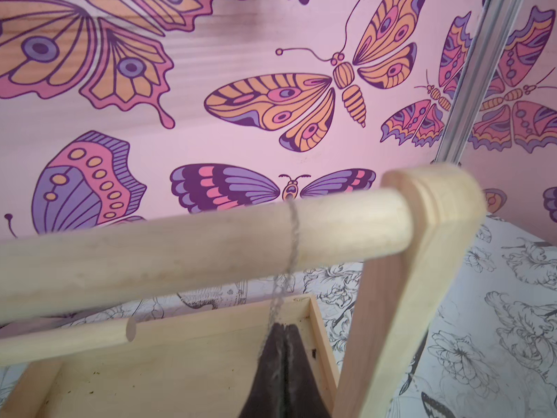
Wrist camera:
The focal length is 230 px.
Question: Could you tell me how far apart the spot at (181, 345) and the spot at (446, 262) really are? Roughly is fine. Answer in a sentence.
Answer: That's roughly 306 mm.

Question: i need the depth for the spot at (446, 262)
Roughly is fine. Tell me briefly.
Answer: About 59 mm from the camera.

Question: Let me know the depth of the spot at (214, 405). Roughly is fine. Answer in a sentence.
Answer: It's roughly 235 mm from the lens.

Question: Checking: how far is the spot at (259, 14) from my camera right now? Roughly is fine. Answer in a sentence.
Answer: It's about 269 mm away.

